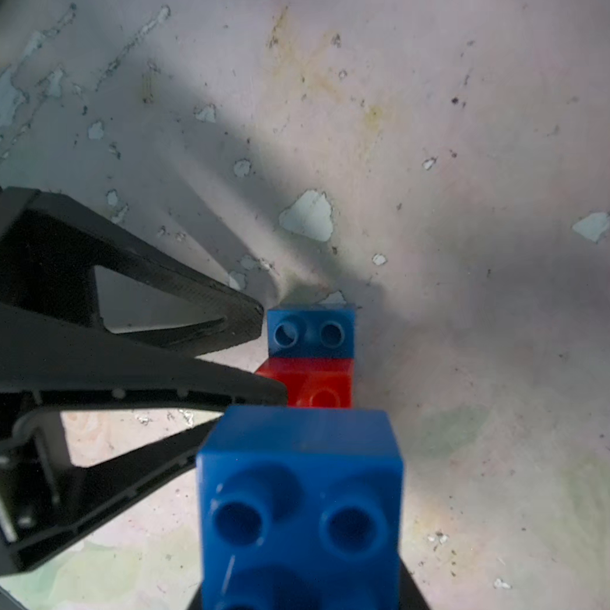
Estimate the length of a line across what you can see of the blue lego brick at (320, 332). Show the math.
True size ≈ 3.1 cm
Edges: (267, 332), (354, 332)
Apparent size = 354 - 267 = 87 px
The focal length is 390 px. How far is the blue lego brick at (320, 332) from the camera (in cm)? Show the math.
Distance = focal length * true size / apparent size = 390 * 3.1 / 87 = 13.9 cm
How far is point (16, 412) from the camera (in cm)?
8.4
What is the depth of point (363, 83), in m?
0.145
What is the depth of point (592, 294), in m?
0.144
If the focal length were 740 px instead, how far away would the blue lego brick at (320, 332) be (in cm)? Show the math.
Distance = focal length * true size / apparent size = 740 * 3.1 / 87 = 26.4 cm
